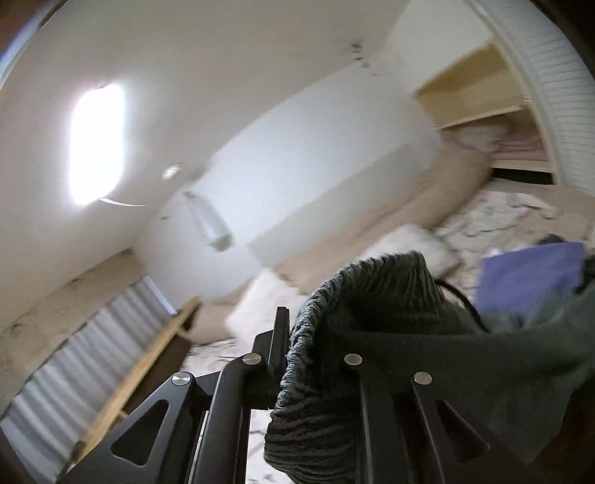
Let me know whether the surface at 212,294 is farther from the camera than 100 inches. nope
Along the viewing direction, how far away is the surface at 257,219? About 1350 millimeters from the camera.
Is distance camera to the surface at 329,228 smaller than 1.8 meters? yep
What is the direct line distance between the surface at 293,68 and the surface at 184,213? Best guess: 1083 millimeters.
